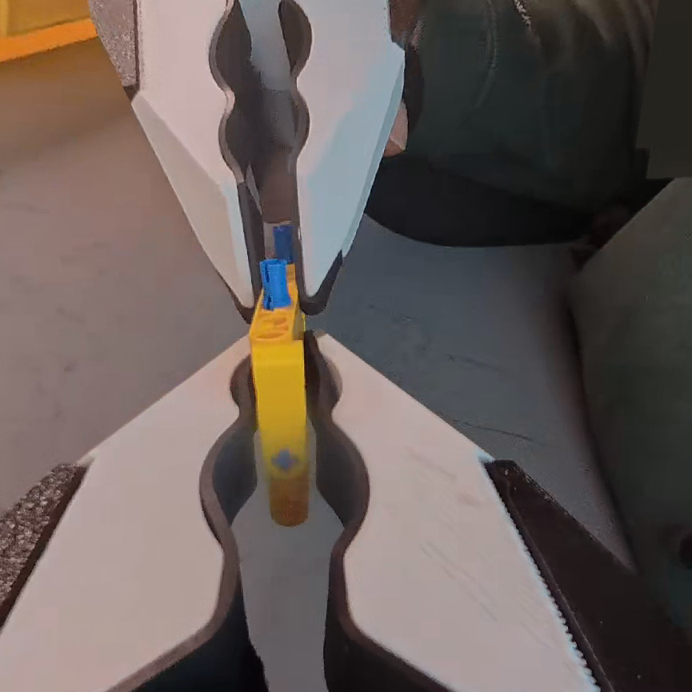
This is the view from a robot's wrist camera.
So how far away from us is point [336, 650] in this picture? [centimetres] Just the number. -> 7.4
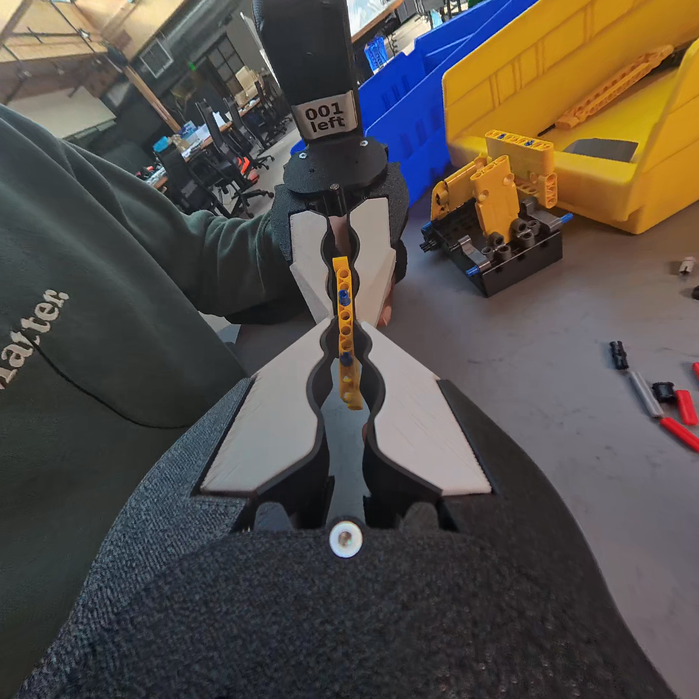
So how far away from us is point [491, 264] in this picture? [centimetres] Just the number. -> 20.8
